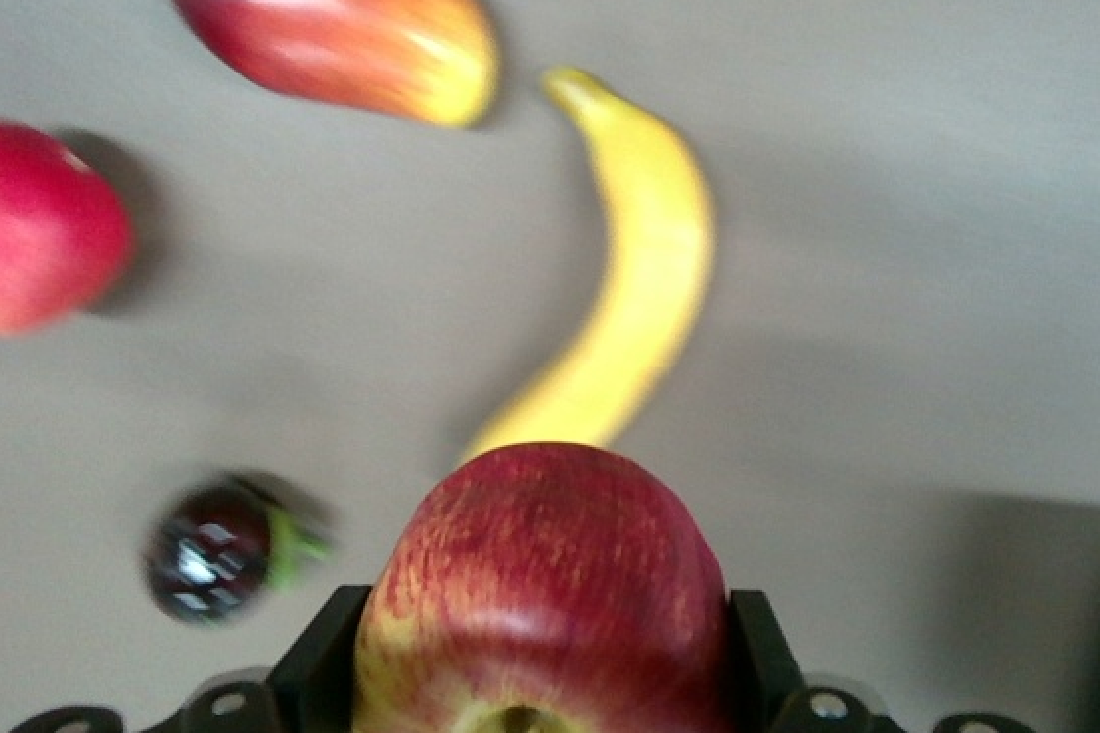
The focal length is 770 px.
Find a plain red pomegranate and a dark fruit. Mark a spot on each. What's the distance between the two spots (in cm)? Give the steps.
Plain red pomegranate: pixel (26, 223), depth ≈ 27.0 cm
Dark fruit: pixel (209, 549), depth ≈ 32.6 cm
Offset across the image ≈ 13.5 cm
Depth offset = 32.6 - 27.0 = 5.6 cm
Total distance = √(offset across the image² + depth offset²) = √(13.5² + 5.6²) = 14.6 cm
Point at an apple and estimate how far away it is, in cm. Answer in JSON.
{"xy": [543, 630], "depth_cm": 12.0}
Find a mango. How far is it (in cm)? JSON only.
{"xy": [334, 2], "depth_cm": 25.5}
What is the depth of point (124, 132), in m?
0.32
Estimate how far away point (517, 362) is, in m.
0.35
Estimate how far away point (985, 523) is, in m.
0.39
